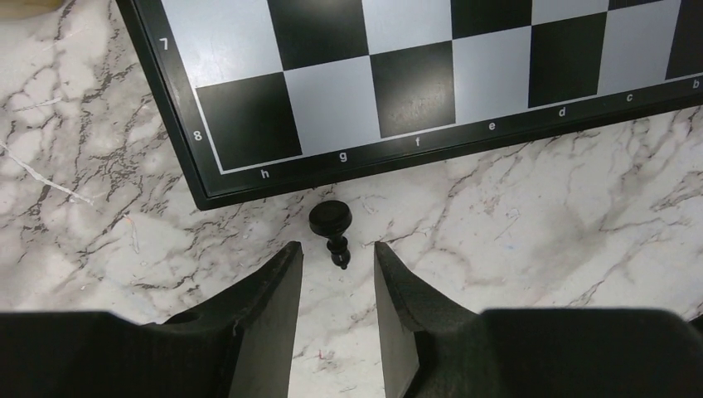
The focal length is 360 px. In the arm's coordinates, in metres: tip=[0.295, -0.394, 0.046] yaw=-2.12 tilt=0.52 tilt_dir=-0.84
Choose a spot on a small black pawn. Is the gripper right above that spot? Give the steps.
Small black pawn: pixel (330, 215)
Spot straight below the gripper: (333, 234)
Error right in the picture ≈ -0.001 m
Error up in the picture ≈ 0.008 m
Picture right, in the arm's axes = (cos(yaw), sin(yaw)) = (cos(-2.12), sin(-2.12)) = (-0.522, -0.853)
Picture up, in the arm's axes = (-sin(yaw), cos(yaw)) = (0.853, -0.522)
Move = error right * picture right + error up * picture up = -0.001 * (-0.522, -0.853) + 0.008 * (0.853, -0.522) = (0.007, -0.003) m
Target = tip + move = (0.295, -0.394) + (0.007, -0.003) = (0.302, -0.397) m
Length of the move = sqrt(0.007^2 + (-0.003)^2) = 0.008 m
Lined up (within 0.02 m)? 0.008 < 0.02, so yes
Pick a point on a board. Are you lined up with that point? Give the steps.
Board: pixel (318, 91)
Spot straight below the gripper: (333, 234)
Error right in the picture ≈ -0.005 m
Error up in the picture ≈ 0.062 m
Picture right, in the arm's axes = (cos(yaw), sin(yaw)) = (cos(-2.12), sin(-2.12)) = (-0.522, -0.853)
Picture up, in the arm's axes = (-sin(yaw), cos(yaw)) = (0.853, -0.522)
Move = error right * picture right + error up * picture up = -0.005 * (-0.522, -0.853) + 0.062 * (0.853, -0.522) = (0.055, -0.028) m
Target = tip + move = (0.295, -0.394) + (0.055, -0.028) = (0.350, -0.422) m
Length of the move = sqrt(0.055^2 + (-0.028)^2) = 0.062 m
Lined up (within 0.02 m)? 0.062 >= 0.02, so no
